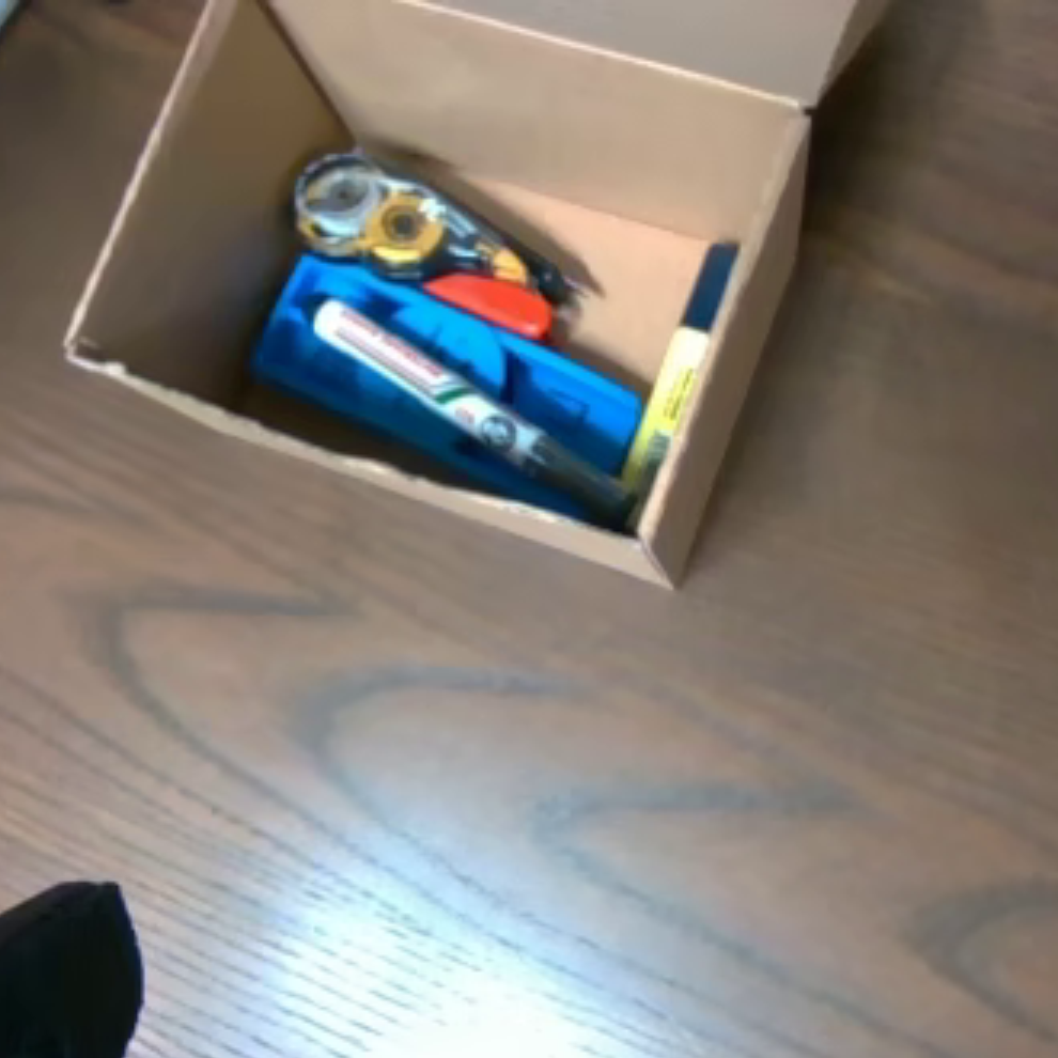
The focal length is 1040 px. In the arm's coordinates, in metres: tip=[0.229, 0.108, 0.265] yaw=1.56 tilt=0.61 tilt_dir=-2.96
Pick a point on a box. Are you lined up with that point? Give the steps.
Box: pixel (597, 113)
Spot straight below the gripper: (718, 806)
Offset right in the image ≈ -0.034 m
Offset up in the image ≈ 0.224 m
Image right, in the arm's axes = (cos(yaw), sin(yaw)) = (cos(1.56), sin(1.56)) = (0.011, 1.000)
Image up, in the arm's axes = (-sin(yaw), cos(yaw)) = (-1.000, 0.011)
Move = offset right * image right + offset up * image up = -0.034 * (0.011, 1.000) + 0.224 * (-1.000, 0.011) = (-0.224, -0.032) m
New position = tip + move = (0.229, 0.108) + (-0.224, -0.032) = (0.005, 0.076) m
Length of the move = sqrt((-0.224)^2 + (-0.032)^2) = 0.226 m
Lined up (within 0.02 m)? 0.226 >= 0.02, so no
